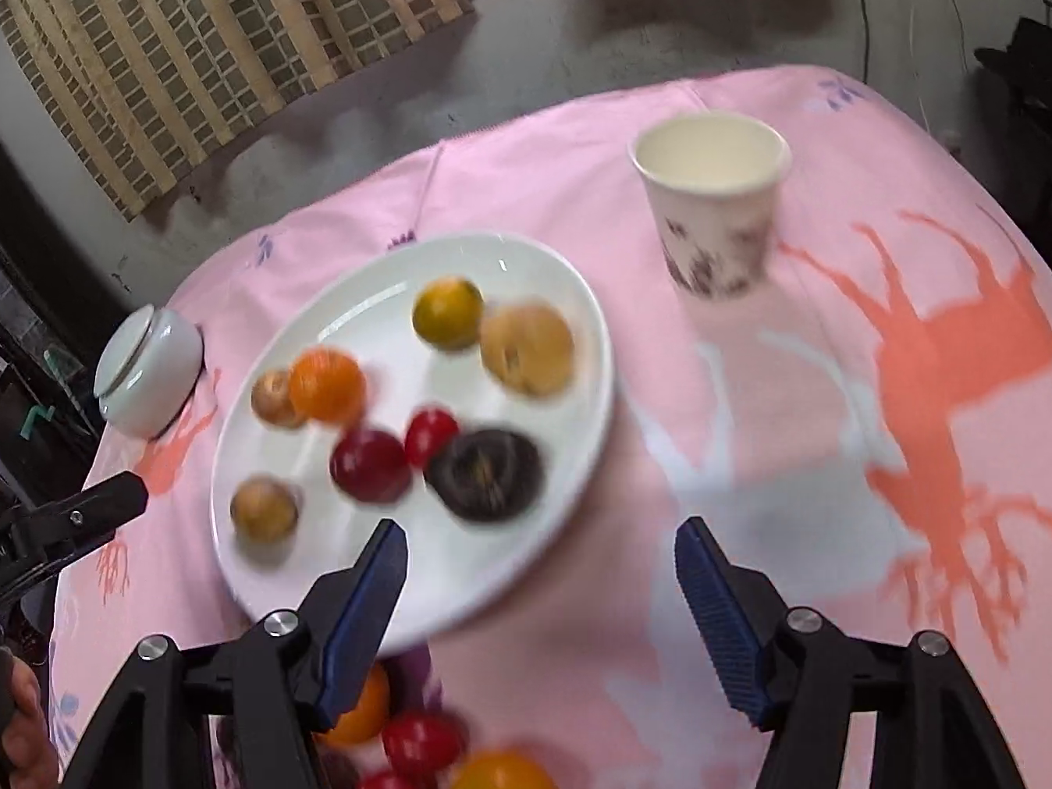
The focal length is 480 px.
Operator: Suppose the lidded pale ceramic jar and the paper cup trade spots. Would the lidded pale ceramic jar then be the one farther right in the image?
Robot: Yes
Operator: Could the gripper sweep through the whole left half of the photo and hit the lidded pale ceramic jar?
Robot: Yes
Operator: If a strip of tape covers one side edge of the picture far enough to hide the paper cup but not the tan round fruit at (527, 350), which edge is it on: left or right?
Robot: Right
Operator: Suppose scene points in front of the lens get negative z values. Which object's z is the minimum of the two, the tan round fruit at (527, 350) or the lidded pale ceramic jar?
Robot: The lidded pale ceramic jar
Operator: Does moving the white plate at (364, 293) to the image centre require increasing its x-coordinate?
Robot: Yes
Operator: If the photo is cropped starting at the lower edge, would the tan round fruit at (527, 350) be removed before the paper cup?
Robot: Yes
